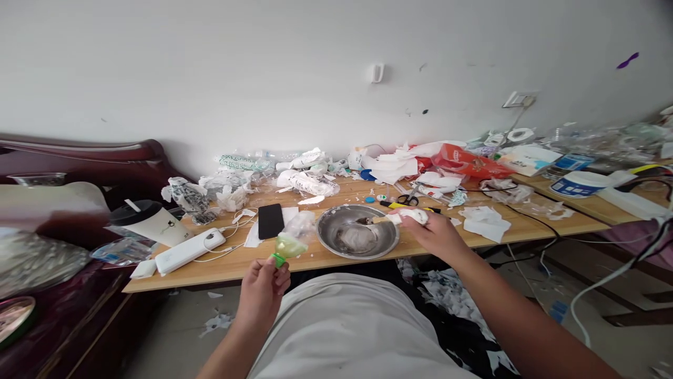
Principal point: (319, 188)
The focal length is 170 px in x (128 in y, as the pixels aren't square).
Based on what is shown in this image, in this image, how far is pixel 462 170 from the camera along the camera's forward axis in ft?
1.773

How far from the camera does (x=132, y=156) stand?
23.18 inches

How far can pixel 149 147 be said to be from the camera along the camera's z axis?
23.37 inches

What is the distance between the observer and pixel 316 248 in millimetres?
419

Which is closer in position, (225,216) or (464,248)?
(464,248)

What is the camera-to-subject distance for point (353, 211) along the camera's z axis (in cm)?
48.1

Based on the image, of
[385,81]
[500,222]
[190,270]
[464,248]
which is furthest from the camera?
[385,81]

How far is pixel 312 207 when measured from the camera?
0.563 m

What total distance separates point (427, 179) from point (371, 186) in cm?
19.5

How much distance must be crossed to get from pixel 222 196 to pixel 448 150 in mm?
803

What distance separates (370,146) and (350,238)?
1.813 ft

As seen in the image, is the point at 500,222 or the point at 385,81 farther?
the point at 385,81

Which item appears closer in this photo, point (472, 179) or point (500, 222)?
point (500, 222)

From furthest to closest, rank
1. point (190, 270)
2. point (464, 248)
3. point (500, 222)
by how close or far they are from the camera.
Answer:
point (500, 222), point (190, 270), point (464, 248)

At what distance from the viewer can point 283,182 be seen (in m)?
0.540

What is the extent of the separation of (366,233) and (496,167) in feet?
1.888

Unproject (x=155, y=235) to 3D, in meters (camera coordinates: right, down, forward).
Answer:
(-0.400, 0.151, 0.407)

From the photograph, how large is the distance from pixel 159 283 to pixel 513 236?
0.864 metres

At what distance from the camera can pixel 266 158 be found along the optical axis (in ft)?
2.310

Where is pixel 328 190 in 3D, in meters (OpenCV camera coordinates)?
(0.025, 0.006, 0.428)

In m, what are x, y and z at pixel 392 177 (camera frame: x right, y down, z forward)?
(0.286, -0.061, 0.650)

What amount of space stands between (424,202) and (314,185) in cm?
38.1

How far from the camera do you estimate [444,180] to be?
58.6 cm
